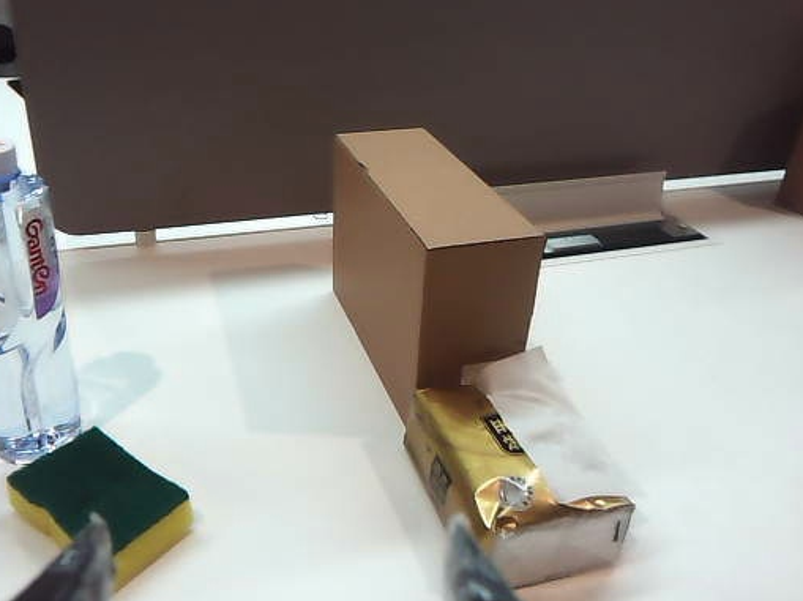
Prompt: Which side of the sponge is the inner side, facing the tissue pack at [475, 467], in the image, right or left?
[A] right
[B] left
Response: A

Prompt: If the sponge were nudged slightly to the left from the camera's view, would the sponge and the tissue pack end up further apart or closer together?
[A] closer together
[B] further apart
Response: B

